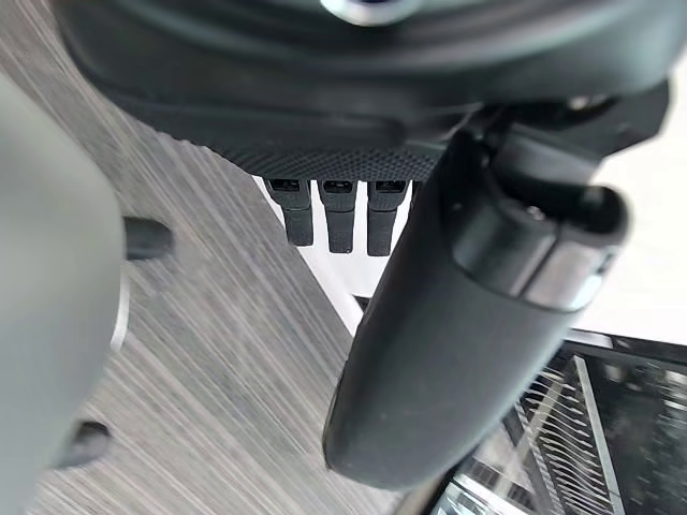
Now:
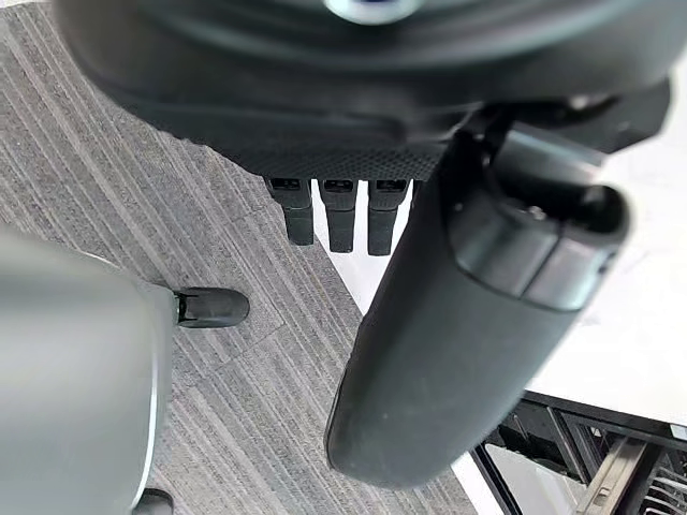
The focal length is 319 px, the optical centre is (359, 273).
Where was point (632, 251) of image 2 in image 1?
hidden
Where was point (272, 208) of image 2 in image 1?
hidden
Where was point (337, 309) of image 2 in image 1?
[273, 244]
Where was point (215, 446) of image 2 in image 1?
[149, 378]
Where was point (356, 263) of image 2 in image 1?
hidden
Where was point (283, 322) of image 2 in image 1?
[215, 256]
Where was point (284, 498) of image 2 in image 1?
[226, 421]
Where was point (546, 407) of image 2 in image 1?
hidden
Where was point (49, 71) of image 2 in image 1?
out of view
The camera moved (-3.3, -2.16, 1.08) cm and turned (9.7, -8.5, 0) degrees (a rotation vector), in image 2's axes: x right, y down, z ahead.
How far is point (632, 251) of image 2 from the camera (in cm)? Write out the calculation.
Same point in image 1: hidden, so can't triangulate
Estimated depth: about 23.7 cm
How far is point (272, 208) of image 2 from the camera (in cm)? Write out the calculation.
Same point in image 1: hidden, so can't triangulate
Estimated depth: about 61.5 cm
